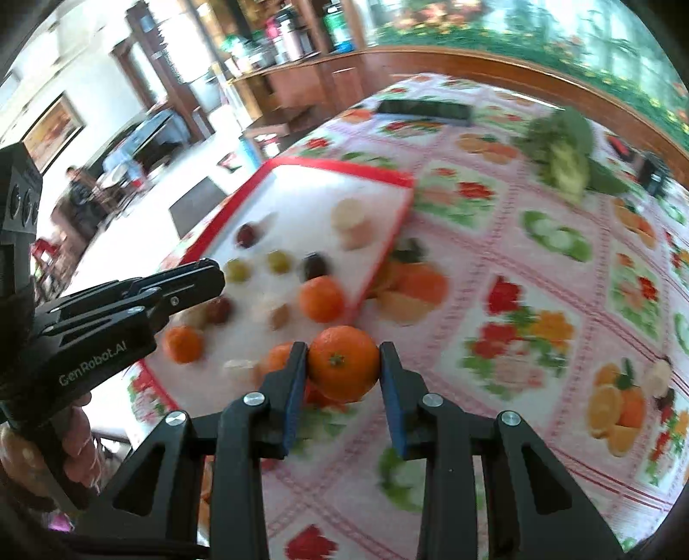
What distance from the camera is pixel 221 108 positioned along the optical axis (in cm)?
345.8

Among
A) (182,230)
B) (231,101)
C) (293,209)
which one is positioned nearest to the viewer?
(293,209)

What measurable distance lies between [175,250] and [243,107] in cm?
194.0

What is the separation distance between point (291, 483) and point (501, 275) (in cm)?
23.4

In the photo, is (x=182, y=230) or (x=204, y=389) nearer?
(x=204, y=389)

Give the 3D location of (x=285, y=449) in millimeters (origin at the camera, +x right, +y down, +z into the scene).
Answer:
(-16, 46, 62)

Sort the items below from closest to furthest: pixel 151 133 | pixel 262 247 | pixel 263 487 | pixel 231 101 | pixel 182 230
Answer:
pixel 263 487 → pixel 262 247 → pixel 182 230 → pixel 231 101 → pixel 151 133

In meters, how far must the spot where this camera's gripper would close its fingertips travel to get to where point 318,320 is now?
0.071

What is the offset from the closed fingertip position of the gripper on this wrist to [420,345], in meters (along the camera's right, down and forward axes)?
(0.057, 0.009, 0.057)

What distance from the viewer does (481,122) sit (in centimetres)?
32.0

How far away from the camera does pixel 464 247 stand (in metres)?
0.218

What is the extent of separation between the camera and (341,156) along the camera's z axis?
0.337 metres

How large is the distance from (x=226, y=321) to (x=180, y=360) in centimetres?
6.0

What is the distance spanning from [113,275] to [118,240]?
63.1 centimetres

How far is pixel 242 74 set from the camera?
1302 mm

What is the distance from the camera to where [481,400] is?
0.153 meters

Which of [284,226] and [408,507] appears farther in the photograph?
[284,226]

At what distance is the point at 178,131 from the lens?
8.806 feet

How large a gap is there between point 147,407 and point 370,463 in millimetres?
229

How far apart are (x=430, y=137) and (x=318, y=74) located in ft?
3.838

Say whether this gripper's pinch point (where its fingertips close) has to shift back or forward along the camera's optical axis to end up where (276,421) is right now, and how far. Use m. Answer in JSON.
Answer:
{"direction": "back", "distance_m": 0.060}

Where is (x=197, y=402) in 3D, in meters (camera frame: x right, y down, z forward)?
(-0.129, 0.106, 0.195)

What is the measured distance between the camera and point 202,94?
9.844 ft

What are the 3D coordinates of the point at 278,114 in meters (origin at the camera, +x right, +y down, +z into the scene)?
(-0.370, -0.993, 1.293)

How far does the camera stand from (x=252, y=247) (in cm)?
27.4

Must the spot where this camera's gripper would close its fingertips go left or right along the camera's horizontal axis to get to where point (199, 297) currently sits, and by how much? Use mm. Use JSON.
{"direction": "left", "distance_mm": 81}

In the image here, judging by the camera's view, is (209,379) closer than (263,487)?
No
